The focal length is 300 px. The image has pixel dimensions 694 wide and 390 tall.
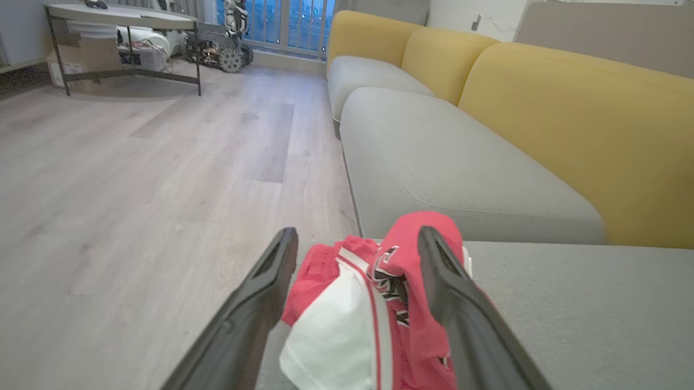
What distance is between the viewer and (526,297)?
0.412 metres

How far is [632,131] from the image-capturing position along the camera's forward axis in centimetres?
73.2

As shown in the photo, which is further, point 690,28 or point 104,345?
point 690,28

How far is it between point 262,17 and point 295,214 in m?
3.113

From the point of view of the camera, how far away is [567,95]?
3.085ft

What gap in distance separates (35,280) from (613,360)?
1123mm

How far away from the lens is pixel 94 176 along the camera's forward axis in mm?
1121

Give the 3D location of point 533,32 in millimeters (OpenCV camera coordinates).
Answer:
(955, -832, 1509)

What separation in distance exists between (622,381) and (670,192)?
0.581 meters

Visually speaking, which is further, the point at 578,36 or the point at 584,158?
the point at 578,36

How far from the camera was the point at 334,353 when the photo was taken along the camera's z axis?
26.6 centimetres

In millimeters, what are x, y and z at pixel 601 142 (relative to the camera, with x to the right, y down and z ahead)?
(700, -144, 812)

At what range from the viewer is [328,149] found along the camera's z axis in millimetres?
1669

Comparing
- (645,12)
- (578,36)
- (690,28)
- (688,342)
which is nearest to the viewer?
(688,342)

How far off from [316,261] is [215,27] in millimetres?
3223

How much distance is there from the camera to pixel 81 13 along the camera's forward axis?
5.065 feet

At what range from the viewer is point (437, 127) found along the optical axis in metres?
1.069

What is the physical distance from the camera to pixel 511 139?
1.182 meters

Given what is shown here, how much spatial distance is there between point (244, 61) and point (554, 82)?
2815 millimetres

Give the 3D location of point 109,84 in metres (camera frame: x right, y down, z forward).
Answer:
(-1.561, -0.730, 2.005)

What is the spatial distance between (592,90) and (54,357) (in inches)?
57.21

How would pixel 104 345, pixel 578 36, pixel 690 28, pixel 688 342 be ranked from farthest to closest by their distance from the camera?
pixel 578 36
pixel 690 28
pixel 104 345
pixel 688 342

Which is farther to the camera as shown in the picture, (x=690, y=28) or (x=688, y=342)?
(x=690, y=28)
